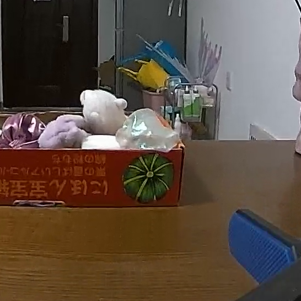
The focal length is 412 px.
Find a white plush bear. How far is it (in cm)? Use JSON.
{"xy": [103, 110], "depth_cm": 53.3}
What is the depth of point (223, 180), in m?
0.553
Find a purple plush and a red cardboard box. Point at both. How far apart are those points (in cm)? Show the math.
Purple plush: pixel (61, 133), depth ≈ 49.5 cm
Red cardboard box: pixel (41, 178), depth ≈ 45.7 cm
Offset across the image ≈ 5.4 cm
Depth offset = 49.5 - 45.7 = 3.8 cm
Distance = √(offset across the image² + depth offset²) = √(5.4² + 3.8²) = 6.6 cm
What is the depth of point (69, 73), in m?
5.040
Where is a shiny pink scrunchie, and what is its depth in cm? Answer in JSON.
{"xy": [22, 129], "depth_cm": 54.9}
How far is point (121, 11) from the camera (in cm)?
314.0
